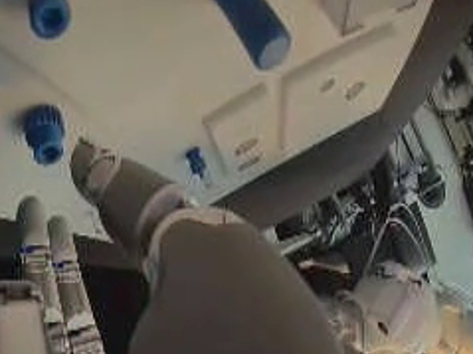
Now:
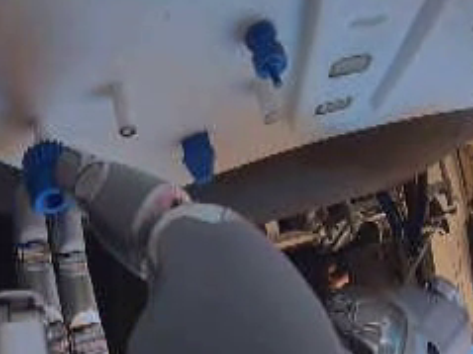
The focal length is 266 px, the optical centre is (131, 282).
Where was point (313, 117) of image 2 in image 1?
[241, 170]
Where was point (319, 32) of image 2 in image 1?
[218, 142]
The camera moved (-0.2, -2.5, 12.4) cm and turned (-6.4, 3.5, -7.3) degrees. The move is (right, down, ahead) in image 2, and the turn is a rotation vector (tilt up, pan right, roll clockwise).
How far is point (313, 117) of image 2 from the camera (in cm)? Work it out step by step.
Same point in image 1: (241, 170)
Lens distortion: too large to triangulate
Depth by eye ≈ 14.0 cm
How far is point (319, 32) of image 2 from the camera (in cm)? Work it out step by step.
Same point in image 1: (218, 142)
Lens distortion: too large to triangulate
Depth by eye ≈ 7.3 cm
